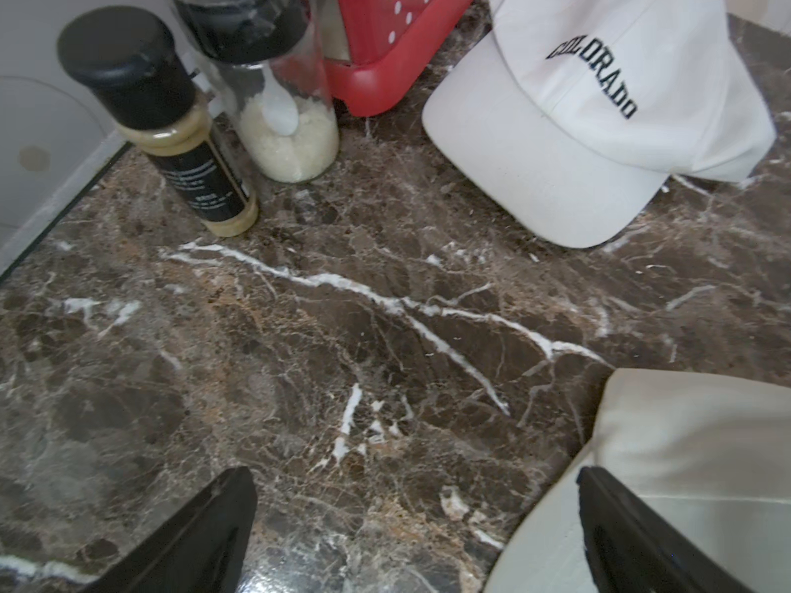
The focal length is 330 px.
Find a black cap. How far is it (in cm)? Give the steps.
Pixel: (117, 44)
Endpoints: (98, 98), (167, 27)
Size in the image = √((167 − 98)² + (98 − 27)²) = 99 px
Real size ≈ 3.8 cm
Distance = focal length × real size ÷ size in the image = 330 × 3.8 ÷ 99 = 12.7 cm
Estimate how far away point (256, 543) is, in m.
0.17
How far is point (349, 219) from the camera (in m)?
0.23
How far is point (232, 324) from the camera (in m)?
0.20
